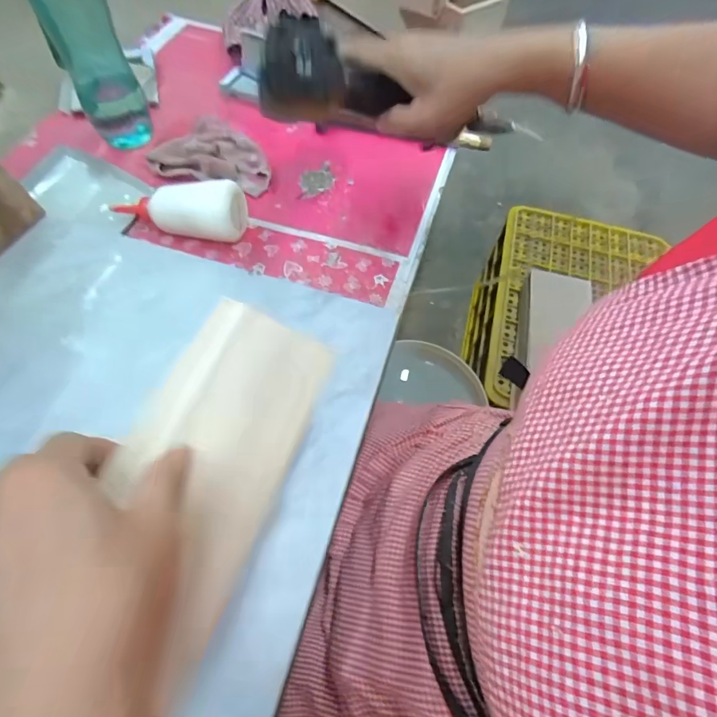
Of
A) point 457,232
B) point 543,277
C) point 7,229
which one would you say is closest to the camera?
point 7,229

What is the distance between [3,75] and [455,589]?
39.35 inches

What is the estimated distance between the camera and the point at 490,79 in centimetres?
35.1

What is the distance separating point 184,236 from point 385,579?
42.4 centimetres

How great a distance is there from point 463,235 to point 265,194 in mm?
991

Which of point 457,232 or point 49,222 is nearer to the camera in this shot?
point 49,222

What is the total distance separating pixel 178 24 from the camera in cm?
76.7

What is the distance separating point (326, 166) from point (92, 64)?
0.31m

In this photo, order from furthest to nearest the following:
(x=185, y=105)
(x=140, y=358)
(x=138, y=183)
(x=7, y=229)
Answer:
(x=185, y=105) → (x=138, y=183) → (x=7, y=229) → (x=140, y=358)

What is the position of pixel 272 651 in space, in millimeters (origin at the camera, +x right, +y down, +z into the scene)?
(-62, 210, 315)

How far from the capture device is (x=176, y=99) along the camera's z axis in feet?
2.18

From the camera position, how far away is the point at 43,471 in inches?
6.74

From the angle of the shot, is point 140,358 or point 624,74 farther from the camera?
point 140,358

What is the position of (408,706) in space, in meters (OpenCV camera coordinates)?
(0.034, 0.239, 0.300)

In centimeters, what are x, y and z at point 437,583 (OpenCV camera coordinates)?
(5.6, 15.8, 30.8)

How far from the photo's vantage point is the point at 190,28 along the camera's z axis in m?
0.76

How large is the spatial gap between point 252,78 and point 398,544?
69.0 centimetres

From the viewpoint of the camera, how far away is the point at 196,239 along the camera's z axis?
1.675 ft

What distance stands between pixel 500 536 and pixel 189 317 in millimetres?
378

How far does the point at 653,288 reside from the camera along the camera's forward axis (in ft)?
0.68

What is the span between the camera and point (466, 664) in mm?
281

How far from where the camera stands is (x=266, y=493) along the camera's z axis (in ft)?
0.94

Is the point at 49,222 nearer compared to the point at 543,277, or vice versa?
the point at 49,222
